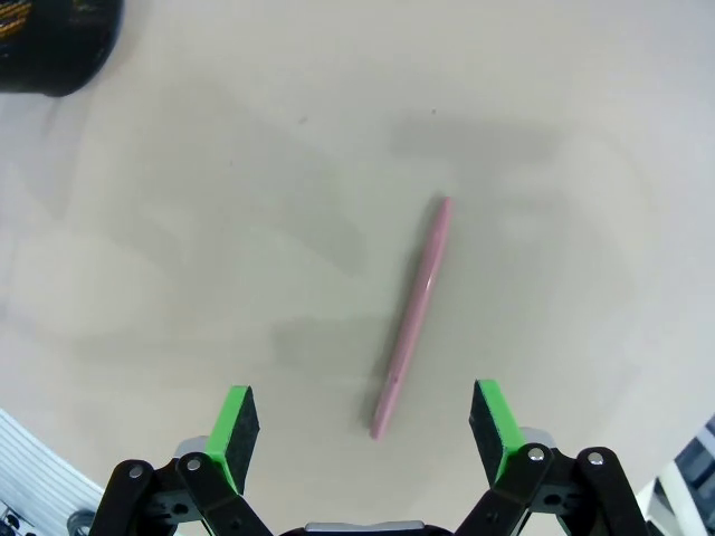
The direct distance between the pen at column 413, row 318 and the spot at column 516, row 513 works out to 0.133 m.
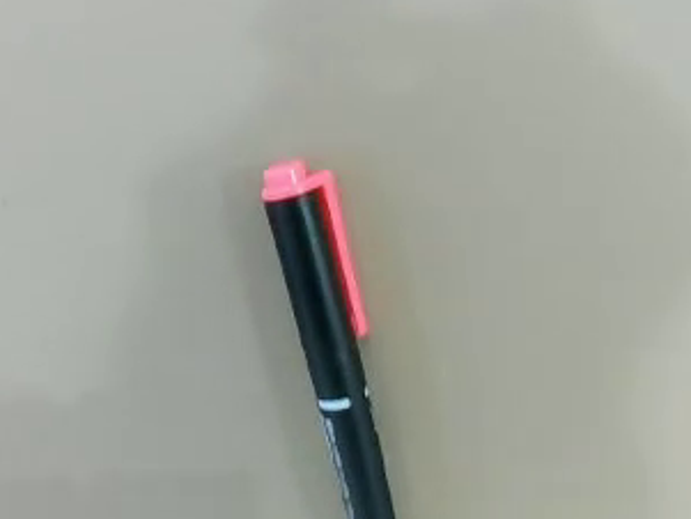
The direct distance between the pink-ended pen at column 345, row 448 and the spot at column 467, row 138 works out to 0.068 m.
